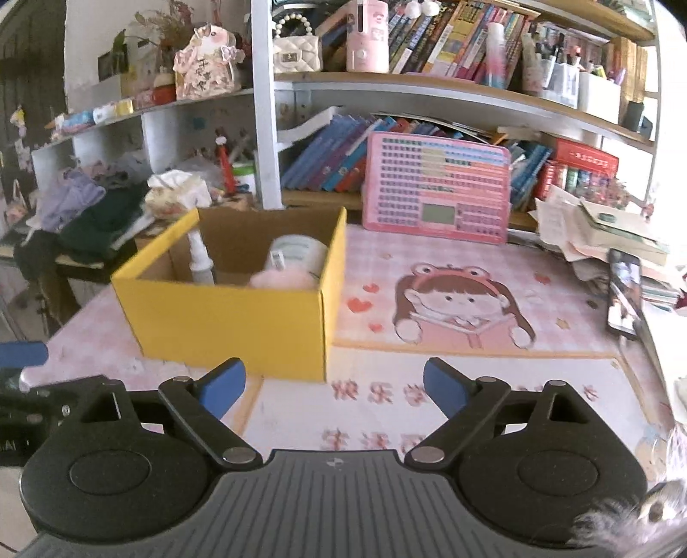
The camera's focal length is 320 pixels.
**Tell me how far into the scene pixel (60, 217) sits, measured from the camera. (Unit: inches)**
approx. 23 inches

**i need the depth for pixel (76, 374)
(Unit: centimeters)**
approx. 32 centimeters

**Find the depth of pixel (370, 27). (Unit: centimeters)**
approx. 46 centimeters

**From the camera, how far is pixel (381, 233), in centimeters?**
approx. 66 centimeters

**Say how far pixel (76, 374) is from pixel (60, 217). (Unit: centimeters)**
approx. 53 centimeters

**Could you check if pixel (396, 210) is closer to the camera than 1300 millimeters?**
yes

